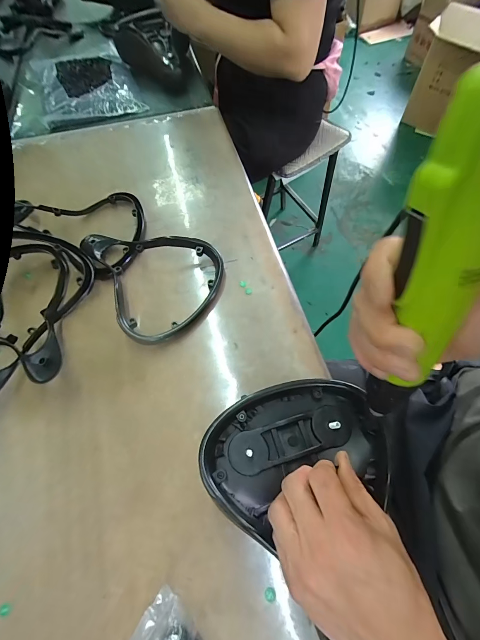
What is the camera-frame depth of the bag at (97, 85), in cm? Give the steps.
Opposite edges: (41, 97), (132, 76)
True span across the view: about 22.3 cm
Span in pixels = sqrt((132 - 41)^2 + (97 - 76)^2) = 93 px
Focal length: about 280 px
Depth = focal length * true span / span in pixels = 280 * 22.3 / 93 = 67.1 cm
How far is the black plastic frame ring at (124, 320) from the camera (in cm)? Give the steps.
Opposite edges: (85, 254), (220, 254)
True span across the view: about 20.1 cm
Span in pixels = 220 - 85 = 135 px
Depth = focal length * true span / span in pixels = 280 * 20.1 / 135 = 41.7 cm
